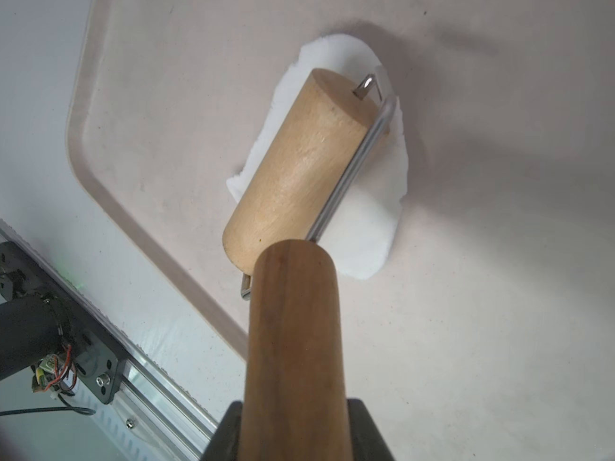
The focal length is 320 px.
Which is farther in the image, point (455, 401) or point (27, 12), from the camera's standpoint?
point (27, 12)

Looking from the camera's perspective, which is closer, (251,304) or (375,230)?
(251,304)

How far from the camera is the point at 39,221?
0.290m

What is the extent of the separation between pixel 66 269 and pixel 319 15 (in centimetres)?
31.4

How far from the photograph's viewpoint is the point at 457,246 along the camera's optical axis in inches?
6.57

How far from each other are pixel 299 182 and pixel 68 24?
244 millimetres

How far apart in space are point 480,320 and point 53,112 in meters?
0.344

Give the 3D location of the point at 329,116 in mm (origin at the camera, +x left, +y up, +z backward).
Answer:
(-8, 40, -119)

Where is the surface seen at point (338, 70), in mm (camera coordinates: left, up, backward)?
(-14, 73, -157)

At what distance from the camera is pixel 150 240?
0.777 feet

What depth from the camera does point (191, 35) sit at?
18.6cm

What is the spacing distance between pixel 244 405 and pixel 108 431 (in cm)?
35.7

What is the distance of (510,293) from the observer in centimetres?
16.4

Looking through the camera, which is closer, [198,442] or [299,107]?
[299,107]

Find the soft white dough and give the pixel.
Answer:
[368, 224]

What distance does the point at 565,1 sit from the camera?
0.136 metres

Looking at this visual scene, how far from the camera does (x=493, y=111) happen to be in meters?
0.150

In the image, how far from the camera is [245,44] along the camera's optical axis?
0.177m
